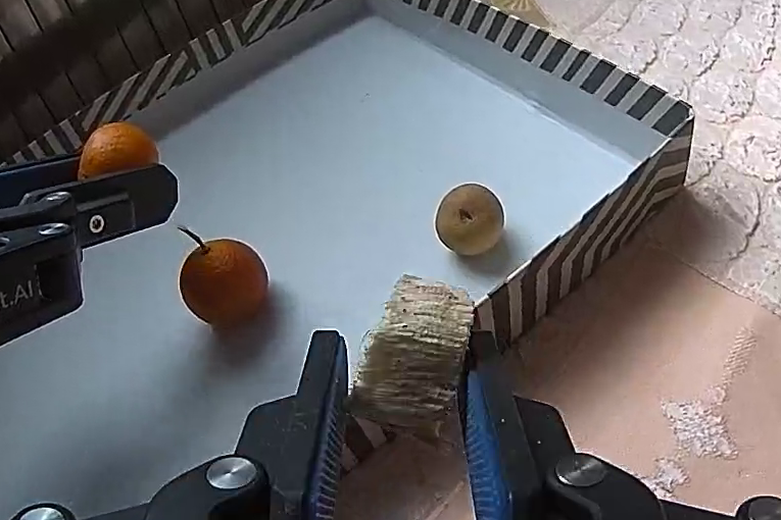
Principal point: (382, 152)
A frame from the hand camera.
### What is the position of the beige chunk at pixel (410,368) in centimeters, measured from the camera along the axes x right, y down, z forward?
[0.4, 3.3, 11.4]

